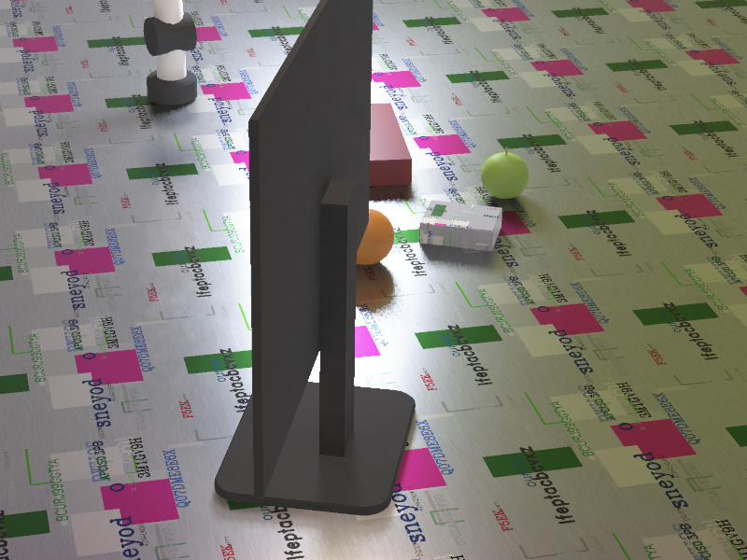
which is nearer, the box located at column 460, row 225 or the monitor located at column 313, row 286
Answer:
It looks like the monitor is nearer.
camera to the point at column 633, row 331 distance pls
[m] Round it.
Answer:
Around 2.0 meters.
Give me the range from the camera to the point at column 329, row 379. [m] Round it.
Answer:
The depth is 1.7 meters.
From where this photo was taken, how far away is the point at column 142, row 6? [m] Round it.
Answer:
3.0 meters or so.
